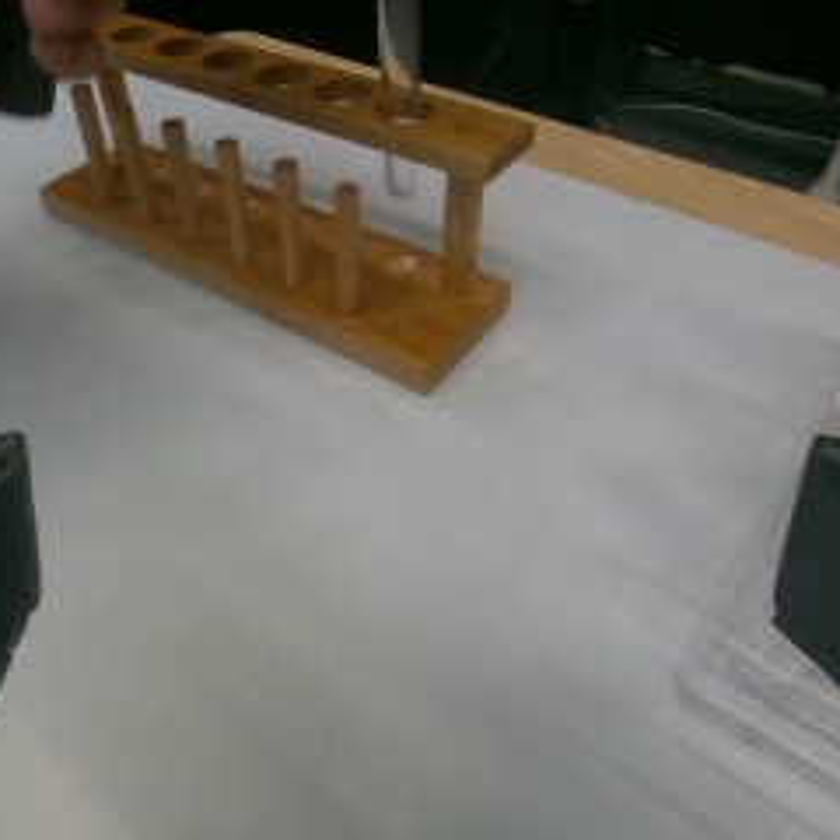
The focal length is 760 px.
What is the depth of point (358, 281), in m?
0.30
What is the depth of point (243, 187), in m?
0.31
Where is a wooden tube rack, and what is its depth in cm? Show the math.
Position in the image: (397, 306)
Edges: (256, 312), (327, 66)
Span in the image = √((327 - 256)² + (312 - 66)²) = 256 px
Actual span ≈ 10.4 cm
Depth = focal length · actual span / span in the image = 760 · 10.4 / 256 = 30.9 cm
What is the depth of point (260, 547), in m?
0.25
